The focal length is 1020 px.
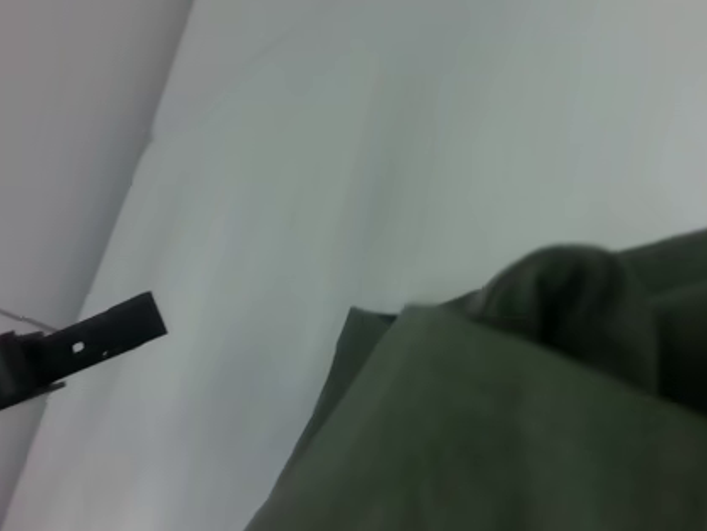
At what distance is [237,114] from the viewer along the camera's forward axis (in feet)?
2.512

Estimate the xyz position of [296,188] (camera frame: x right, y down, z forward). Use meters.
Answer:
(-0.034, -0.046, 0.607)

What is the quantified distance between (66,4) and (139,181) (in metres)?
0.194

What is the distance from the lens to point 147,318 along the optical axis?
41.1 cm

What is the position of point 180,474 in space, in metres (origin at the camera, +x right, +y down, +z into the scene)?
(-0.098, 0.119, 0.583)

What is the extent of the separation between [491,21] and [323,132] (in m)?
0.151

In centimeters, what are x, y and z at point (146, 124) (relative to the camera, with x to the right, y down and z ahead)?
(-20.6, -14.1, 102.3)

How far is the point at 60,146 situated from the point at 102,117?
0.052 meters

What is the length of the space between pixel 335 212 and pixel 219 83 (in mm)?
337

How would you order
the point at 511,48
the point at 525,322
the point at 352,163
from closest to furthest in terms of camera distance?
the point at 525,322 < the point at 511,48 < the point at 352,163

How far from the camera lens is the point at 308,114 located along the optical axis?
2.099ft

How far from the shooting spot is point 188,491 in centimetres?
56.2

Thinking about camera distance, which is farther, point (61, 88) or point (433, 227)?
point (61, 88)

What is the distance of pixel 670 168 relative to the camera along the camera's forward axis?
33.5 cm

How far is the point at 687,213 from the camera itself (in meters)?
0.320

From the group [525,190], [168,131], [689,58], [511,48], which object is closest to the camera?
[689,58]

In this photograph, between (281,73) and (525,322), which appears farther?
(281,73)

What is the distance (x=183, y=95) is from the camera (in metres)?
0.927

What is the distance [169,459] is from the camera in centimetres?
60.5

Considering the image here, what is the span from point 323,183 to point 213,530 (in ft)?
0.643

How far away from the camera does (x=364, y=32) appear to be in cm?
61.3

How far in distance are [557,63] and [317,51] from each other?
0.926 feet

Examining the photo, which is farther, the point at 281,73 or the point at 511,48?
the point at 281,73
